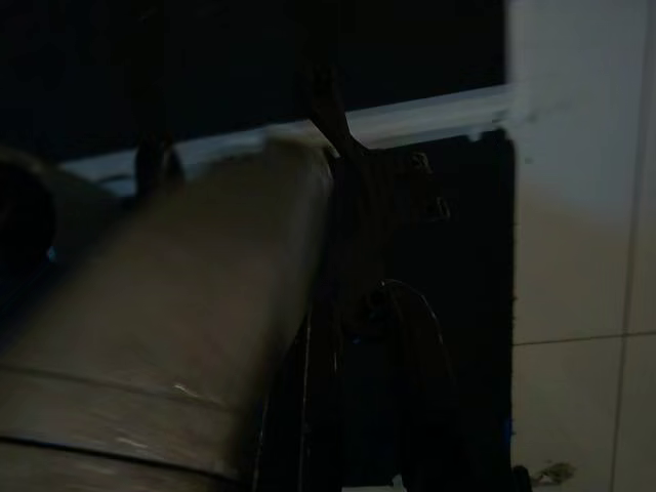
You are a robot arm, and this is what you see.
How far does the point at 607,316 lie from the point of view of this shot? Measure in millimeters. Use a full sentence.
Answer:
The depth of the point at 607,316 is 625 millimeters.
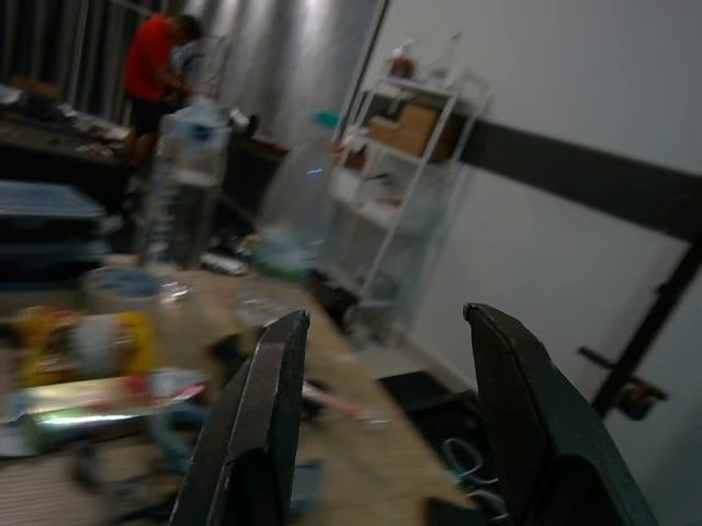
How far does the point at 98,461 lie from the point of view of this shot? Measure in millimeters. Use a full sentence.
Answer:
The depth of the point at 98,461 is 344 millimeters.
